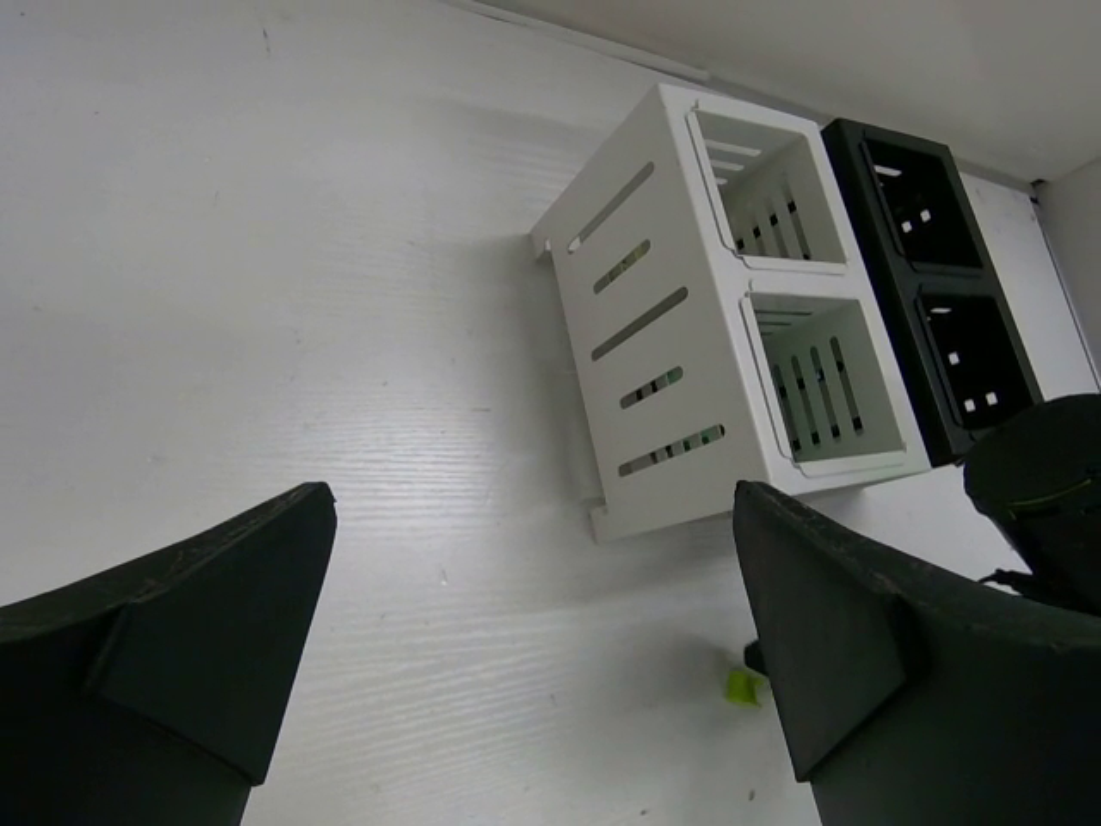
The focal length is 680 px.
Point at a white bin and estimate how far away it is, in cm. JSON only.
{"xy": [731, 348], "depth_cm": 27.1}
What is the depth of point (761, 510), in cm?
13.0
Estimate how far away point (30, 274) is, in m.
0.27
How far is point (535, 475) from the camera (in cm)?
35.6
